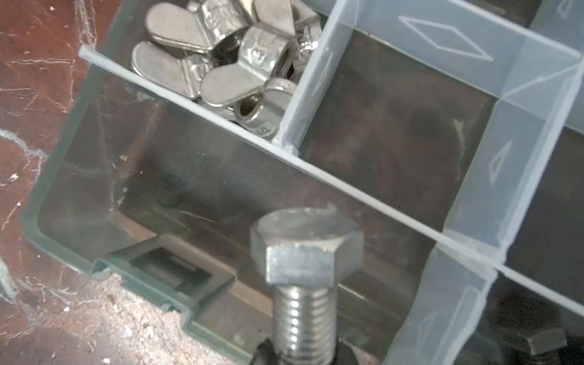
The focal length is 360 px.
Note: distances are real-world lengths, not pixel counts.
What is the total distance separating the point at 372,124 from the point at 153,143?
0.343ft

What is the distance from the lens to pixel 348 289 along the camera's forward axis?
0.544 ft

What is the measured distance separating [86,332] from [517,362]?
0.196m

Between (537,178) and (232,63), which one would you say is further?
(232,63)

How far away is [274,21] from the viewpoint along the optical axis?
0.452ft

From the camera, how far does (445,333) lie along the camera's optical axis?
11.6cm

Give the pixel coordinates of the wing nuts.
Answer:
(238, 55)

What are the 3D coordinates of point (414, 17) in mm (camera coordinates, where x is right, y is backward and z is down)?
(44, -125, -56)

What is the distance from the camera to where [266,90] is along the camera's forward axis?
138 mm

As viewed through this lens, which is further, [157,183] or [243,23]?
[157,183]

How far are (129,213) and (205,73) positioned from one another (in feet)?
0.250

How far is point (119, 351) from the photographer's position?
0.594 feet

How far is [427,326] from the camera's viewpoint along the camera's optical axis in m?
0.130

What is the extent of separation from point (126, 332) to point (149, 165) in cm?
7.6

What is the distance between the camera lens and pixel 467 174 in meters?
0.157

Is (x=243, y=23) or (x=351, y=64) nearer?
(x=243, y=23)

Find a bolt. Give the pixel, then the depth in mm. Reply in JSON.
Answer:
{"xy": [306, 275], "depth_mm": 76}

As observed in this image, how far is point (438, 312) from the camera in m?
0.128

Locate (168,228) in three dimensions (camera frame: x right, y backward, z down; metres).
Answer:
(-0.059, -0.175, 0.020)
